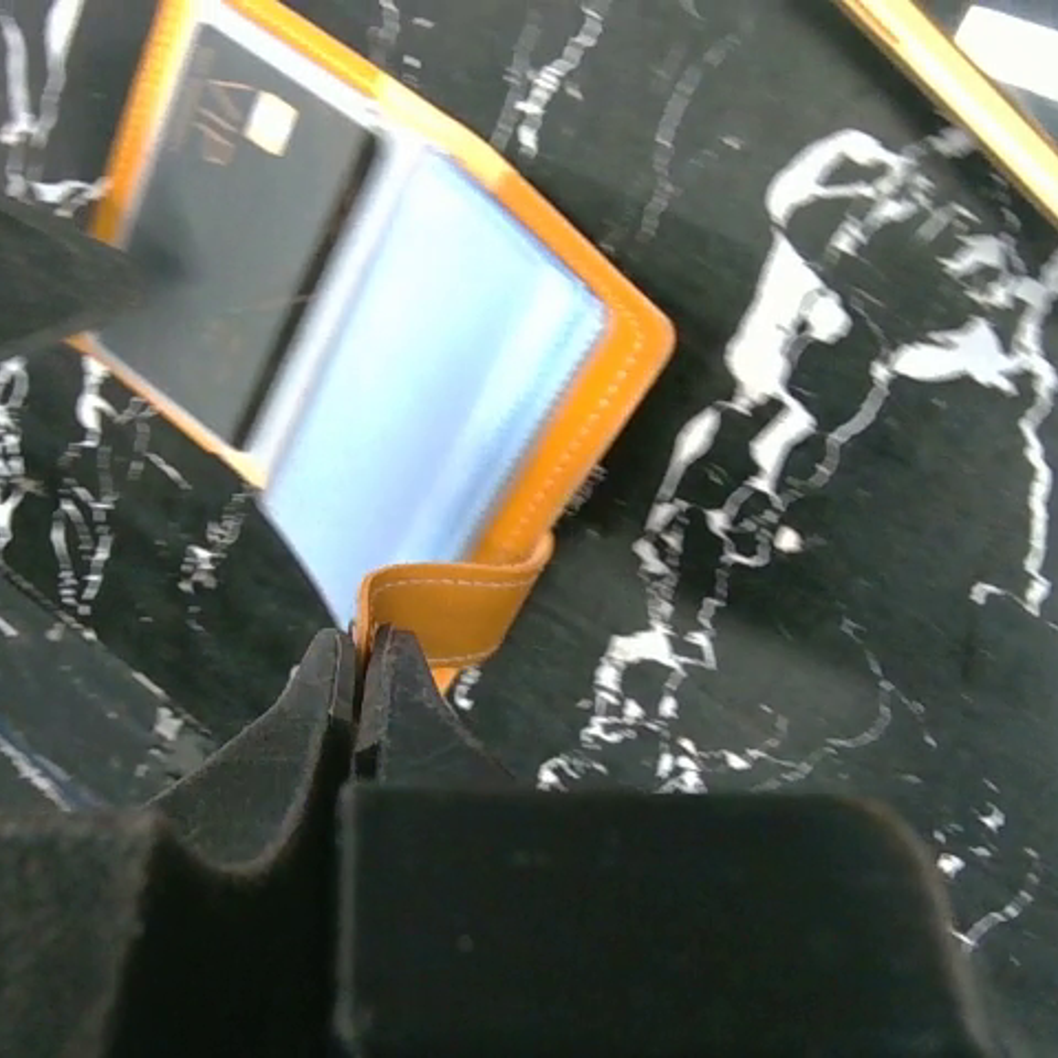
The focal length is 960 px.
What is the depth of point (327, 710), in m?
0.105
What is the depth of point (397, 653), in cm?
12.8
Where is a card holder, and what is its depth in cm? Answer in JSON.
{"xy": [391, 340], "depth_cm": 20.9}
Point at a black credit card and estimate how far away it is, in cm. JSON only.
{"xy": [261, 159], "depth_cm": 21.5}
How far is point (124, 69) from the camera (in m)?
0.239
